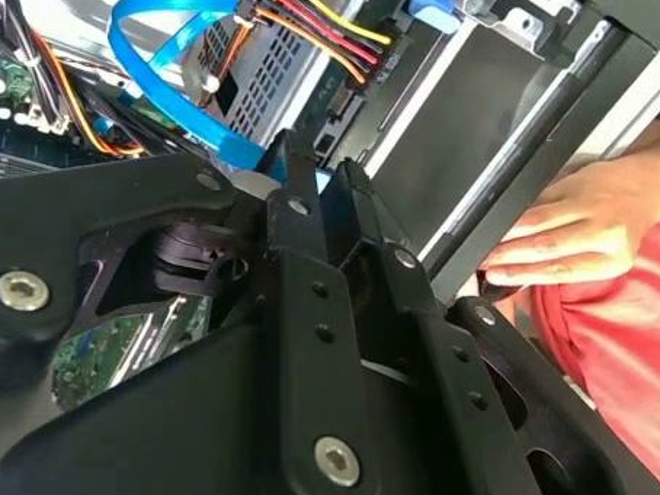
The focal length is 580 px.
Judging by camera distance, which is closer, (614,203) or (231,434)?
(231,434)

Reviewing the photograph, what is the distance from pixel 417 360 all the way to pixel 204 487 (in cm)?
4.4

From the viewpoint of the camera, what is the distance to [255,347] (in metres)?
0.083

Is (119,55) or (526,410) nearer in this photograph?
(526,410)

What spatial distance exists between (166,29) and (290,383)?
29.0 centimetres

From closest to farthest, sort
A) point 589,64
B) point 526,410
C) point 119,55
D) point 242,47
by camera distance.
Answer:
point 526,410, point 119,55, point 589,64, point 242,47

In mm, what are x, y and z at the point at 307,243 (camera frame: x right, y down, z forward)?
(-4, -1, 106)

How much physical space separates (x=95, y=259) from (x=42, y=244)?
1.2 centimetres

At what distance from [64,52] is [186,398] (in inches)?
11.23

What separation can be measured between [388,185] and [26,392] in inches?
9.92

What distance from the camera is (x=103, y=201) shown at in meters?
0.087

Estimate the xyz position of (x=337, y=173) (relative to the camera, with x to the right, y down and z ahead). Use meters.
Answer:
(0.002, -0.019, 0.151)

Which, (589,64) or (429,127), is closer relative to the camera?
(589,64)

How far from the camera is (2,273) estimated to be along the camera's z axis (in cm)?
6.6

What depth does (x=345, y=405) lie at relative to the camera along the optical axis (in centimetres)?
7.2

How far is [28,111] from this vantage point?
28.7 cm

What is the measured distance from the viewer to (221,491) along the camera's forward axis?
0.062 m

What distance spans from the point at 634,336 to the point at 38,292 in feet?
2.356

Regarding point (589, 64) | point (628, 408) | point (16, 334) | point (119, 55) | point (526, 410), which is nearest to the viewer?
point (16, 334)

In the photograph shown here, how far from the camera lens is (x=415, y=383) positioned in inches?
3.67

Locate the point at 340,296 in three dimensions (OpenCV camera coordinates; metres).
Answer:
(0.002, 0.008, 0.093)

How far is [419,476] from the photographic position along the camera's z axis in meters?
0.078

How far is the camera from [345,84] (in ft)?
0.657
